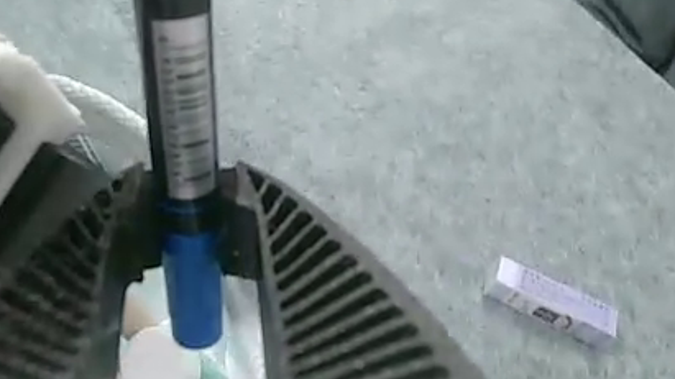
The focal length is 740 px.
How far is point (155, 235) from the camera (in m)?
0.134
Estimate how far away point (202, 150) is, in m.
0.129
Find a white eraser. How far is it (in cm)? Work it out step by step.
Position in the image: (519, 287)
Edges: (547, 321), (564, 284)
Apparent size = √((564 - 547)² + (321 - 284)²) = 41 px
Real size ≈ 2.1 cm
Distance from the camera = focal length × real size / apparent size = 740 × 2.1 / 41 = 37.9 cm
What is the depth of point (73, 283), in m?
0.105
